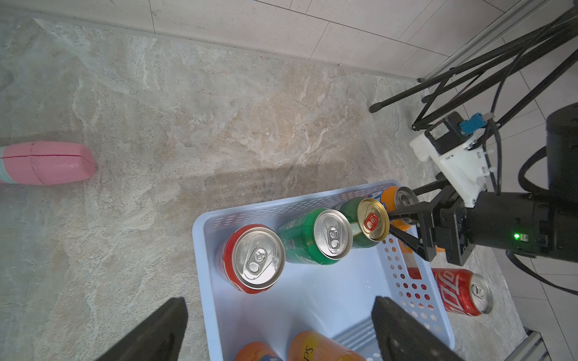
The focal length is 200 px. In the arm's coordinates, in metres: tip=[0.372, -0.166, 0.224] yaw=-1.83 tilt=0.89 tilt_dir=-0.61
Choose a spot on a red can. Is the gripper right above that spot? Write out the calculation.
Red can: pixel (464, 287)
Where the gripper would land: (237, 286)
Offset right in the image ≈ 0.335 m
Offset up in the image ≈ -0.011 m
Image right, in the arm's axes = (cos(yaw), sin(yaw)) = (cos(-1.83), sin(-1.83)) = (-0.256, -0.967)
Image up, in the arm's axes = (-sin(yaw), cos(yaw)) = (0.967, -0.256)
Move = offset right × image right + offset up × image up = 0.335 × (-0.256, -0.967) + (-0.011) × (0.967, -0.256) = (-0.096, -0.321) m
New position = tip + move = (0.372, -0.166) + (-0.096, -0.321) = (0.276, -0.487) m
Distance to move = √((-0.096)² + (-0.321)²) = 0.335 m
Lined up (within 0.02 m)? 0.335 ≥ 0.02, so no
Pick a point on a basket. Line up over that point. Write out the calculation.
Basket: pixel (322, 298)
Where the gripper would land: (237, 286)
Offset right in the image ≈ 0.158 m
Offset up in the image ≈ -0.029 m
Image right, in the arm's axes = (cos(yaw), sin(yaw)) = (cos(-1.83), sin(-1.83)) = (-0.256, -0.967)
Image up, in the arm's axes = (-sin(yaw), cos(yaw)) = (0.967, -0.256)
Move = offset right × image right + offset up × image up = 0.158 × (-0.256, -0.967) + (-0.029) × (0.967, -0.256) = (-0.068, -0.145) m
New position = tip + move = (0.372, -0.166) + (-0.068, -0.145) = (0.304, -0.311) m
Distance to move = √((-0.068)² + (-0.145)²) = 0.160 m
Already lined up (within 0.02 m)? 0.160 ≥ 0.02, so no
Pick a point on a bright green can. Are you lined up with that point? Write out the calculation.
Bright green can: pixel (316, 237)
Where the gripper would land: (237, 286)
Offset right in the image ≈ 0.082 m
Offset up in the image ≈ 0.043 m
Image right, in the arm's axes = (cos(yaw), sin(yaw)) = (cos(-1.83), sin(-1.83)) = (-0.256, -0.967)
Image up, in the arm's axes = (-sin(yaw), cos(yaw)) = (0.967, -0.256)
Move = offset right × image right + offset up × image up = 0.082 × (-0.256, -0.967) + 0.043 × (0.967, -0.256) = (0.021, -0.090) m
New position = tip + move = (0.372, -0.166) + (0.021, -0.090) = (0.393, -0.256) m
Distance to move = √(0.021² + (-0.090)²) = 0.092 m
Lined up (within 0.02 m)? 0.092 ≥ 0.02, so no
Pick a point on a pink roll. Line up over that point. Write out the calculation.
Pink roll: pixel (53, 161)
Where the gripper would land: (237, 286)
Offset right in the image ≈ -0.186 m
Offset up in the image ≈ 0.112 m
Image right, in the arm's axes = (cos(yaw), sin(yaw)) = (cos(-1.83), sin(-1.83)) = (-0.256, -0.967)
Image up, in the arm's axes = (-sin(yaw), cos(yaw)) = (0.967, -0.256)
Move = offset right × image right + offset up × image up = -0.186 × (-0.256, -0.967) + 0.112 × (0.967, -0.256) = (0.156, 0.151) m
New position = tip + move = (0.372, -0.166) + (0.156, 0.151) = (0.528, -0.015) m
Distance to move = √(0.156² + 0.151²) = 0.217 m
Already lined up (within 0.02 m)? 0.217 ≥ 0.02, so no
